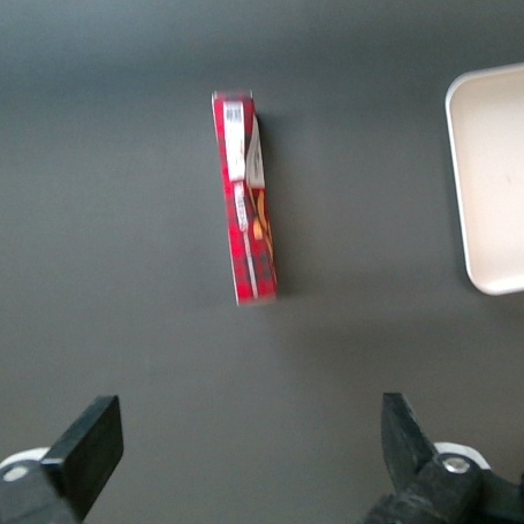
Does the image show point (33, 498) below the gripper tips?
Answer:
Yes
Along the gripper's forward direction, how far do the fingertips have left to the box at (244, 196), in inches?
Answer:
11.7 inches
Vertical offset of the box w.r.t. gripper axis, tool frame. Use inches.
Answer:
Up by 2.4 inches
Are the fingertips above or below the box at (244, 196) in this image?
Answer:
Below
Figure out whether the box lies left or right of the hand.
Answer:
Left
